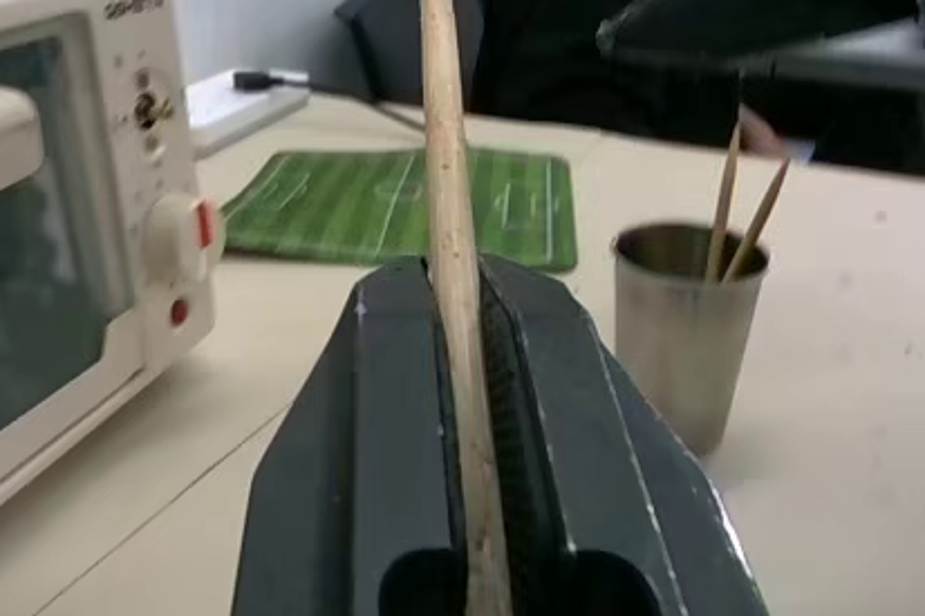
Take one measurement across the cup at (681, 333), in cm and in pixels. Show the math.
Actual span: about 5.3 cm
Edges: (615, 316), (745, 350)
Apparent span = sqrt((745 - 615)^2 + (350 - 316)^2) = 134 px
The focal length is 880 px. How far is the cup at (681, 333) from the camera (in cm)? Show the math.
Depth = focal length * actual span / apparent span = 880 * 5.3 / 134 = 34.8 cm
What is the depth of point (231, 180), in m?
0.697
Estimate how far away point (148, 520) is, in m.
0.341
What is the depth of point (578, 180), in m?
0.675
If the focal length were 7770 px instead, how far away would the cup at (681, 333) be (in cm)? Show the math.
Depth = focal length * actual span / apparent span = 7770 * 5.3 / 134 = 307.3 cm
